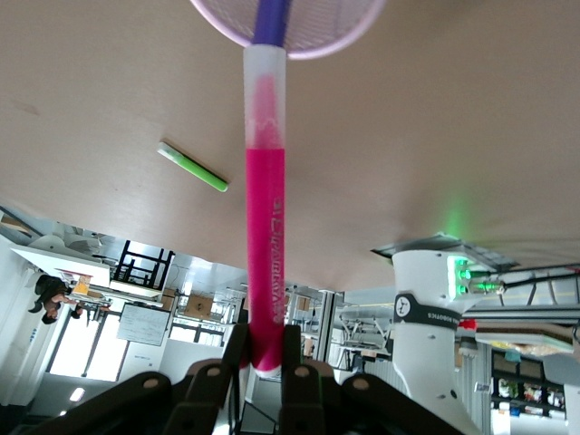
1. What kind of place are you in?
You are in an indoor lab or workshop with a tan table, robot equipment, a whiteboard and large windows.
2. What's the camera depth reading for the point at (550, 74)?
The point at (550, 74) sits about 26.5 cm away.
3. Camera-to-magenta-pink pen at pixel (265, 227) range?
It's about 11.6 cm away.
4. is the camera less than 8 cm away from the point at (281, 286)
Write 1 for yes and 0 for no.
0
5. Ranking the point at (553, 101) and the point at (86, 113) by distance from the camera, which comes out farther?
The point at (86, 113), it's more distant.
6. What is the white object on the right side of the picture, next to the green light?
It is a white robot arm with a dark band around it.
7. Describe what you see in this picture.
Your black gripper holds a bright pink marker near a pale mesh container on a tan tabletop, with a green marker lying nearby and a white robot arm and a person in the upside-down room behind.
